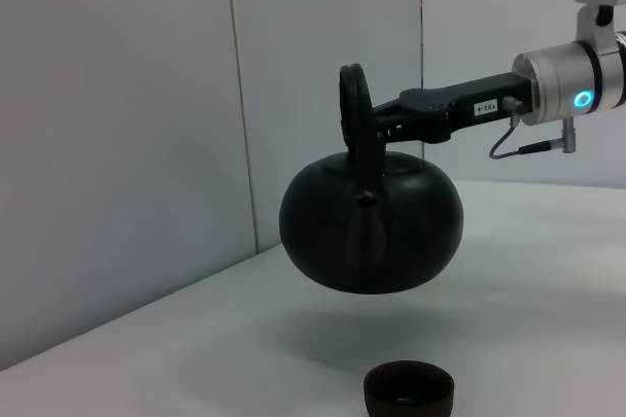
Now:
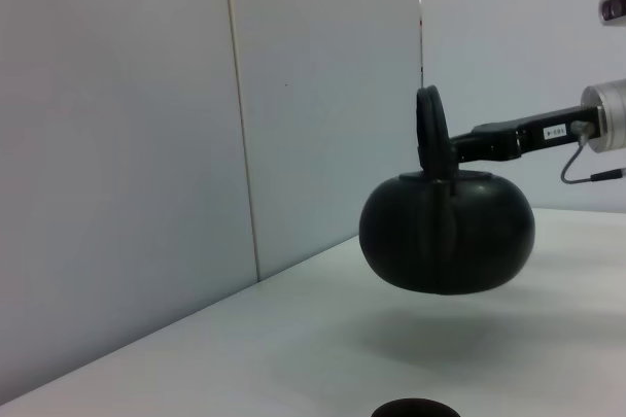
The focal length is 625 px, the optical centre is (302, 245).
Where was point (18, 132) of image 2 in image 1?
[19, 101]
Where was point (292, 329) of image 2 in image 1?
[290, 299]
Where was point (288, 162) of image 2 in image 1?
[287, 135]
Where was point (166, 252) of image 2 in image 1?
[166, 223]
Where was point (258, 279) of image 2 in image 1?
[257, 251]
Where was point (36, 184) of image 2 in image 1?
[38, 153]
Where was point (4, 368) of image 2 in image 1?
[8, 333]
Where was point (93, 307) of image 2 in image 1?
[94, 275]
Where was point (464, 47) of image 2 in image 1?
[464, 21]
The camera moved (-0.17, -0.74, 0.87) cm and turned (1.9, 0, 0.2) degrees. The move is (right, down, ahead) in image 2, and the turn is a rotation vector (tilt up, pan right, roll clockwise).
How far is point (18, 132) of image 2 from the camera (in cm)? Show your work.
In image 1: (19, 101)
Lens distortion: small
Without the rotation = (19, 101) rotated by (-1.9, 0, -0.2) degrees = (21, 124)
Shift in y = 124 - 132 = -8 px, too small to triangulate
Depth ≈ 46.7 cm
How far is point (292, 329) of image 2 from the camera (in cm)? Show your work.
In image 1: (290, 299)
Lens distortion: small
Without the rotation = (290, 299) rotated by (-1.9, 0, -0.2) degrees = (290, 320)
Shift in y = 320 - 329 = -9 px, too small to triangulate
Depth ≈ 55.9 cm
